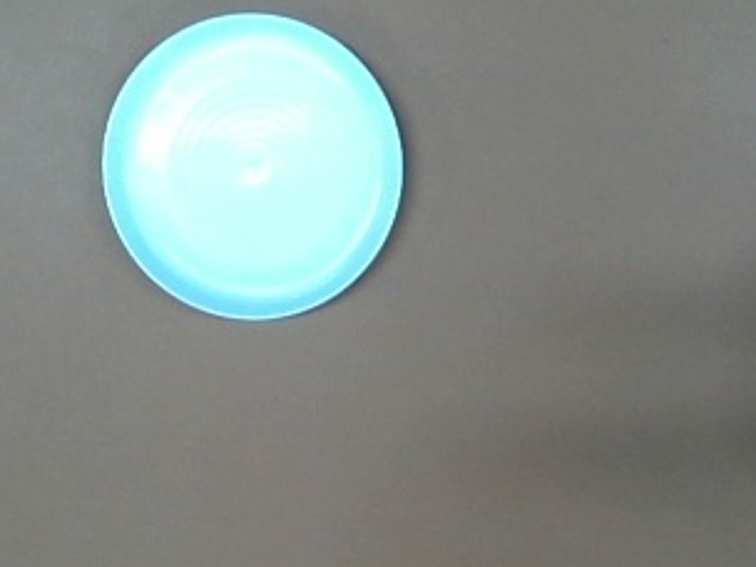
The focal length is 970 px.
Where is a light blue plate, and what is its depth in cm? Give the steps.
Pixel: (252, 160)
Edge pixels: (252, 16), (252, 319)
Size in the image = 319 - 16 = 303 px
True size ≈ 18.5 cm
Depth = focal length × true size / size in the image = 970 × 18.5 / 303 = 59.2 cm
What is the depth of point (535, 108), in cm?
59.7
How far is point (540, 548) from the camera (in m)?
0.65
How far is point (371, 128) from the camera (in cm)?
59.1
